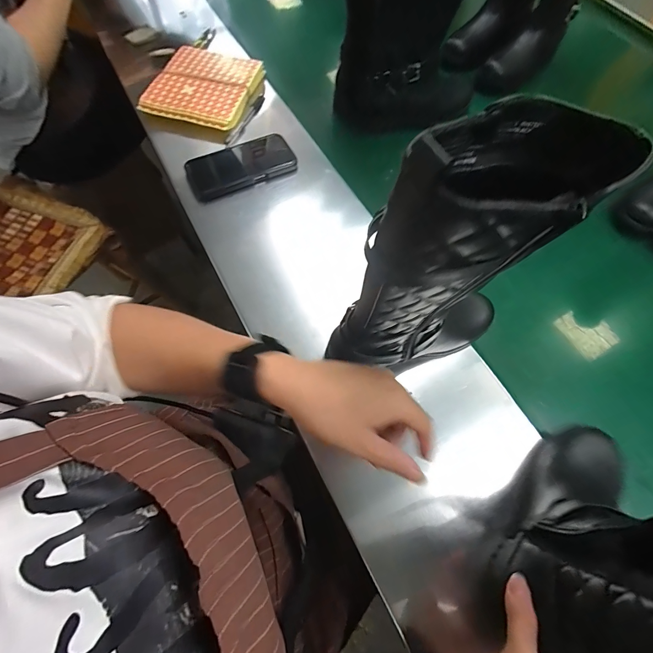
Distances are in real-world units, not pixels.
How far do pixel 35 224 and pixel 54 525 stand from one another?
0.904 meters

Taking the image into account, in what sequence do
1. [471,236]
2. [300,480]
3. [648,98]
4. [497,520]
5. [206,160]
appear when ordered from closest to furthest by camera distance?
1. [471,236]
2. [497,520]
3. [300,480]
4. [206,160]
5. [648,98]

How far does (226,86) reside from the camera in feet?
1.918

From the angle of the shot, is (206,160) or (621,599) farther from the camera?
(206,160)

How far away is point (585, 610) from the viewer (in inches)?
9.65

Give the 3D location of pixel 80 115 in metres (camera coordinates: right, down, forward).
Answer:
(-0.556, -0.480, 0.759)

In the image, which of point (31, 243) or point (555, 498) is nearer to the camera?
point (555, 498)

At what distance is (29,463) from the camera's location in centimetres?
17.6

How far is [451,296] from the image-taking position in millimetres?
242

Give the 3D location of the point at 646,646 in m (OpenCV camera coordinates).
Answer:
(0.184, 0.183, 0.203)

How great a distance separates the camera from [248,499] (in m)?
0.371

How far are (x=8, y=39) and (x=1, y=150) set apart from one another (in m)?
0.285

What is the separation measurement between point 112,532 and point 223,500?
0.070 metres

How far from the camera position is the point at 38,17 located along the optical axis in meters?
0.679

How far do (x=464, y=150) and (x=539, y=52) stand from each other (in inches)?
30.30

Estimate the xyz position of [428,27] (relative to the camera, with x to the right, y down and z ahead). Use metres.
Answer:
(0.149, -0.438, 0.482)

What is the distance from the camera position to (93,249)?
0.753 meters

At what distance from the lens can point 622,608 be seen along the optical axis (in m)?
0.220

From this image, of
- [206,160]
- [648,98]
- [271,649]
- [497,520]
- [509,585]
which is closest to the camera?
[271,649]

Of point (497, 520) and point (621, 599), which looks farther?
point (497, 520)

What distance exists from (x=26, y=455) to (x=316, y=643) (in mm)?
359

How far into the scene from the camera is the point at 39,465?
0.178m

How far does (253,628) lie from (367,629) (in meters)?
0.362
